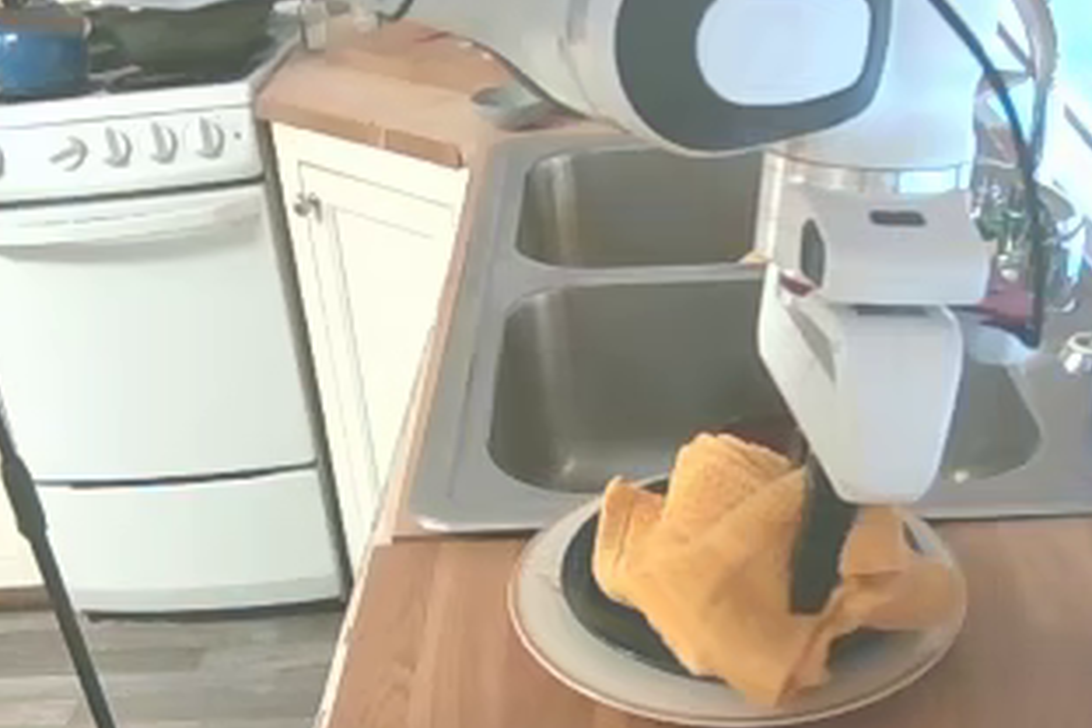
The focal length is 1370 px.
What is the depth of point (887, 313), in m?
0.535
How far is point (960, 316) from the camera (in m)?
0.534
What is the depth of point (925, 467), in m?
0.542
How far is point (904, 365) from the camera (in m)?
0.529
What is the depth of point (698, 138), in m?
0.517
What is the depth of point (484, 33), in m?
0.598
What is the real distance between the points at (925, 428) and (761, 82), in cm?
14.8
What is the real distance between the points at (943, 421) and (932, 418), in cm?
0.4
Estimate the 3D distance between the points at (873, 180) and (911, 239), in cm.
3.5
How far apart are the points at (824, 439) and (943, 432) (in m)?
0.057
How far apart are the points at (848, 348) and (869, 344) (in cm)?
0.8
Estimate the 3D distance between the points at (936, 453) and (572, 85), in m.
0.209
